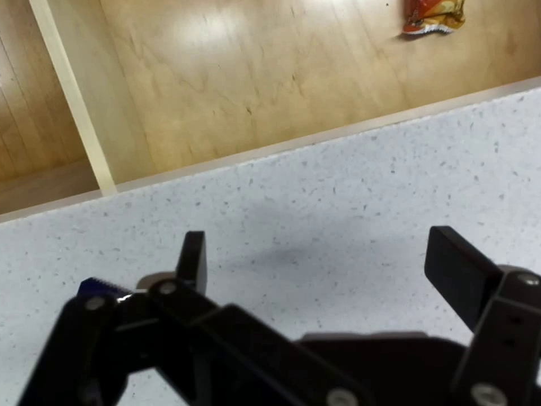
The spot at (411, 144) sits 22.1 cm from the camera.
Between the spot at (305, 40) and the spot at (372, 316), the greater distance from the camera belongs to the spot at (305, 40).
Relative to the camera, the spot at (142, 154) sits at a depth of 37.0 cm.
